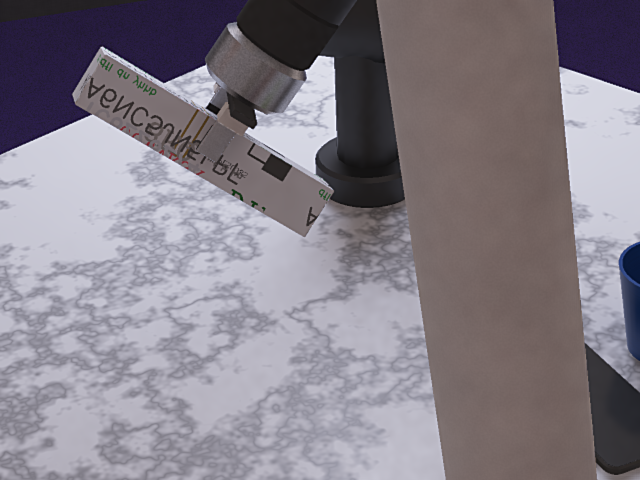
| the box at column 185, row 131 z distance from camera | 1.03 m |
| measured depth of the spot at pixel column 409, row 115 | 0.56 m |
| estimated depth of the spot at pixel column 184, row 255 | 1.38 m |
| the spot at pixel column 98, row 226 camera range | 1.43 m |
